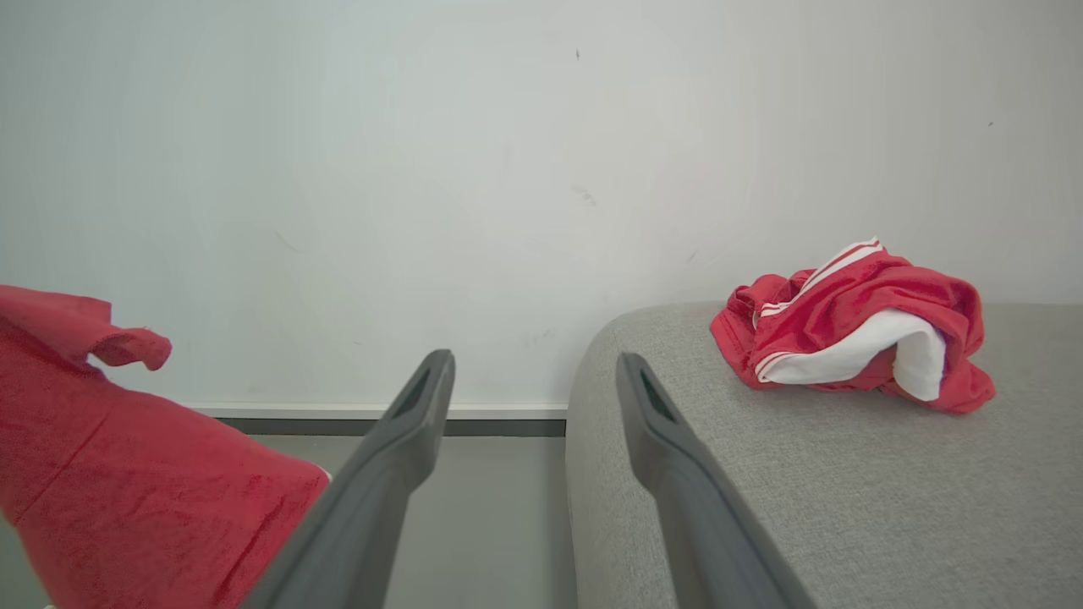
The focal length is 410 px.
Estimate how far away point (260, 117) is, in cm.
49.1
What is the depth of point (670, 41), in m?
0.459
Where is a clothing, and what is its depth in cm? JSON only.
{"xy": [866, 324], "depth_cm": 24.4}
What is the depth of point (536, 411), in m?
0.723
